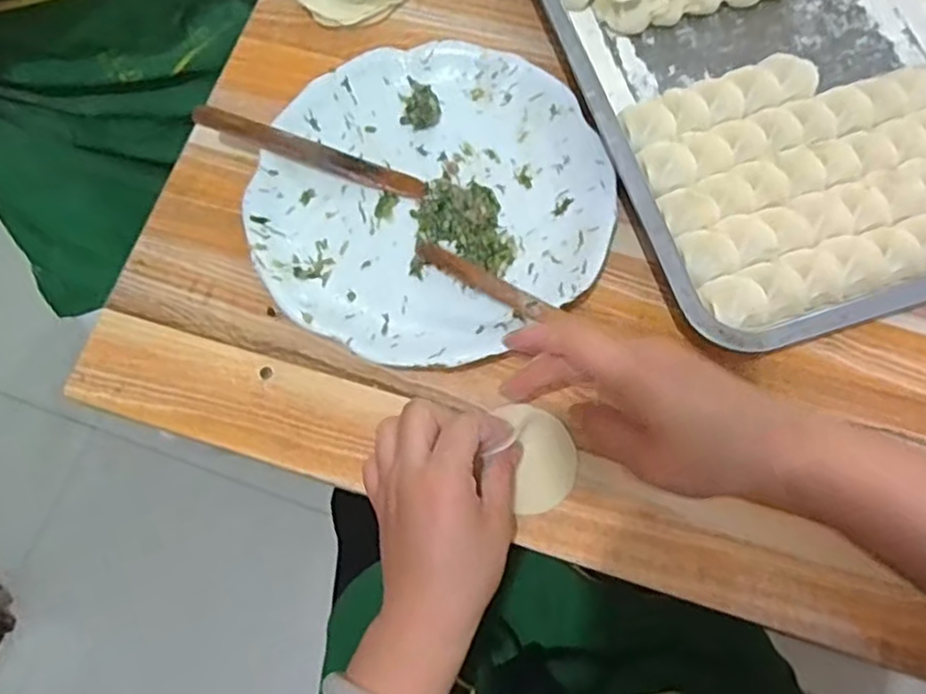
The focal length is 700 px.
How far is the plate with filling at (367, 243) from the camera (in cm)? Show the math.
Endpoints: (241, 203), (616, 203)
Real span ≈ 23.3 cm
Span in pixels = 616 − 241 = 375 px
Distance = focal length × real span / span in pixels = 700 × 23.3 / 375 = 43.5 cm
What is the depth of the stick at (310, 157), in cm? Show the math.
Endpoints: (193, 112), (425, 194)
Real span ≈ 15.4 cm
Span in pixels = √((425 − 193)² + (194 − 112)²) = 246 px
Distance = focal length × real span / span in pixels = 700 × 15.4 / 246 = 43.8 cm
